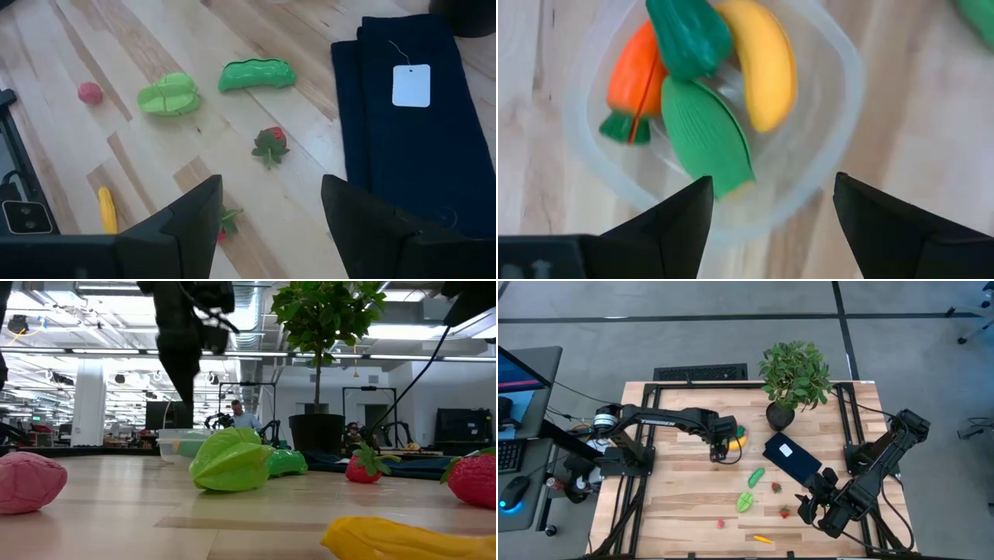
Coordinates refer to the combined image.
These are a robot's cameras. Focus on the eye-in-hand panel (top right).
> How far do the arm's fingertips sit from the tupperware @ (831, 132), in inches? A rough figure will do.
The fingertips are 4 inches from the tupperware @ (831, 132).
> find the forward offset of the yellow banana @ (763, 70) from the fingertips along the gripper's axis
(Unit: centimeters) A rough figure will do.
Close to 7 centimeters.
